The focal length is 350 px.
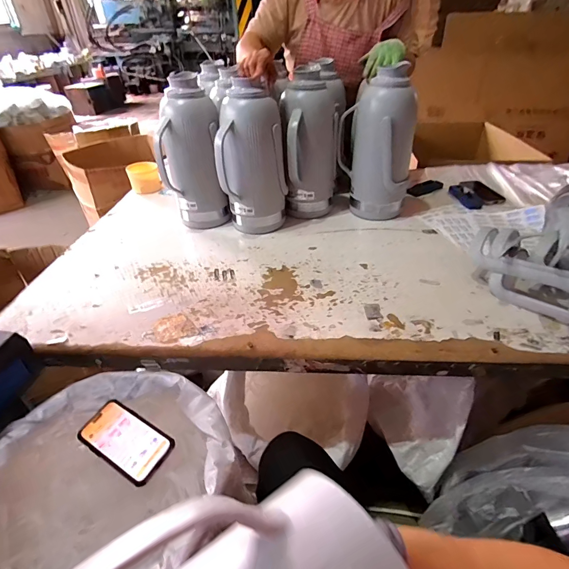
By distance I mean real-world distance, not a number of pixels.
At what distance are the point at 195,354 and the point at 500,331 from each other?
57.1 centimetres

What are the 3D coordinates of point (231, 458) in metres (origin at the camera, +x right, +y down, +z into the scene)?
(-0.087, 0.287, 0.577)

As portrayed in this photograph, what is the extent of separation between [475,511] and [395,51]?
3.602ft

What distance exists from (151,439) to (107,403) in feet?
0.405

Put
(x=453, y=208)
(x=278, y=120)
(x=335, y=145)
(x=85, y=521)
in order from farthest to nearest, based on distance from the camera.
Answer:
1. (x=453, y=208)
2. (x=335, y=145)
3. (x=278, y=120)
4. (x=85, y=521)

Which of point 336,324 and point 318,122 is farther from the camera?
point 318,122

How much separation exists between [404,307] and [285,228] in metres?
0.470

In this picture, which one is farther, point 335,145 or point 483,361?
point 335,145

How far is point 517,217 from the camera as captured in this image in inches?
39.16

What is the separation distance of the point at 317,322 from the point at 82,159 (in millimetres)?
1955

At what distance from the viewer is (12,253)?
1.269 meters

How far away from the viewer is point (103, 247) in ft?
3.097

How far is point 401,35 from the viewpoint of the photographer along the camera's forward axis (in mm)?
1101

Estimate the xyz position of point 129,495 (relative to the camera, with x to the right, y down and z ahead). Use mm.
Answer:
(-251, 342, 568)

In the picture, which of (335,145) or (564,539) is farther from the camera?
(335,145)

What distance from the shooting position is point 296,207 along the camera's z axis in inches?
41.85

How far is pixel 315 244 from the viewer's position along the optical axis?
0.947m

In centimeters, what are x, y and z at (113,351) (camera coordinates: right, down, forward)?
(-31.8, 12.4, 65.3)

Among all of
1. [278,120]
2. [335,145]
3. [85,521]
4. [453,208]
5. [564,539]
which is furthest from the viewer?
[453,208]

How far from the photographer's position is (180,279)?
0.835m

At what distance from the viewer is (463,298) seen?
0.743 m

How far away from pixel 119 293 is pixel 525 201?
4.005 feet

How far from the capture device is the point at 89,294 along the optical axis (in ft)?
2.595
